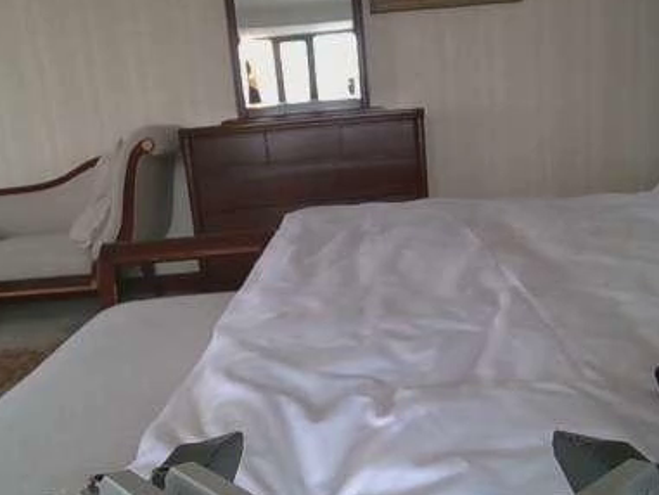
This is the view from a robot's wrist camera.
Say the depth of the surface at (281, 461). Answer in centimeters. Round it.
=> 51 centimeters
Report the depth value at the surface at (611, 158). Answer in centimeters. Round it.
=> 378 centimeters
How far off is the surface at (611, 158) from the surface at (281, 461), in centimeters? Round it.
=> 371 centimeters
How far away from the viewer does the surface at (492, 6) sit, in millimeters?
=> 3653 millimeters
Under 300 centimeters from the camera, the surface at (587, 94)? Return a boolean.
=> false
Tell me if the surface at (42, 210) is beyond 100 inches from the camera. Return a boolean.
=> true
